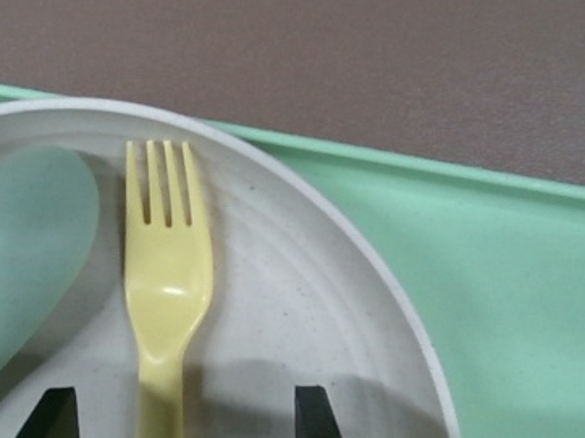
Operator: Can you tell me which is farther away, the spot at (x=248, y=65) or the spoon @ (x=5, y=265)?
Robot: The spot at (x=248, y=65).
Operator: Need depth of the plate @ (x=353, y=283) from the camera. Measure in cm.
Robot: 16.6 cm.
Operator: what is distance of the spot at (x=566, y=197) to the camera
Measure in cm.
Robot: 17.4 cm.
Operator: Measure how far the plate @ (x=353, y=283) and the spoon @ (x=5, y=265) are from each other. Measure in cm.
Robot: 8.9 cm.
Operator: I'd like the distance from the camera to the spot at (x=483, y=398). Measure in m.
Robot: 0.180 m.
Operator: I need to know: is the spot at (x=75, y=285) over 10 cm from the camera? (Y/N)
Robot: Y.
